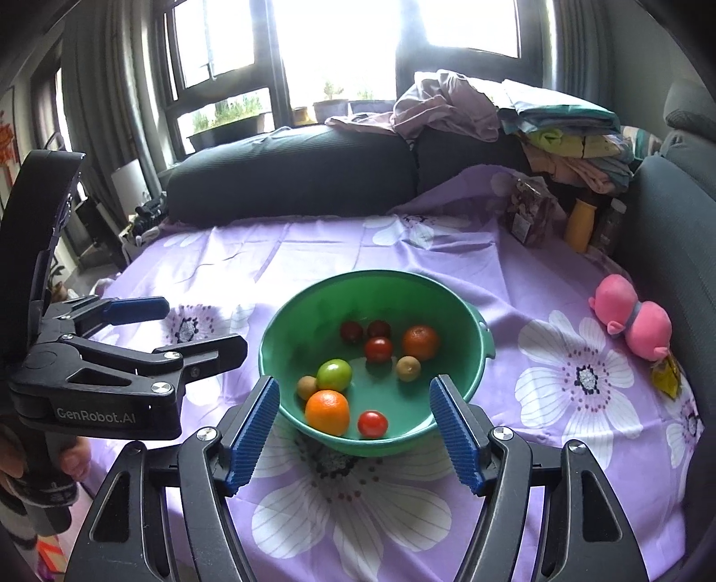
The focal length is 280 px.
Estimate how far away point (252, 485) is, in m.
0.185
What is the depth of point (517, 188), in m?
0.461
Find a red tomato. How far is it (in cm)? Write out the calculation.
Position in the image: (372, 423)
Edge pixels: (356, 425), (388, 425)
Apparent span = 388 − 356 = 32 px
True span ≈ 2.9 cm
Depth = focal length × true span / apparent span = 280 × 2.9 / 32 = 25.4 cm
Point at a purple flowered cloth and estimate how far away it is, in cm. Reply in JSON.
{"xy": [358, 506], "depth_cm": 18.5}
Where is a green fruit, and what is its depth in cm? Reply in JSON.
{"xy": [334, 375], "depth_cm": 26.9}
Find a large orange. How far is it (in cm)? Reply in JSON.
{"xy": [328, 412], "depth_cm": 22.8}
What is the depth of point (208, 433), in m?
0.073
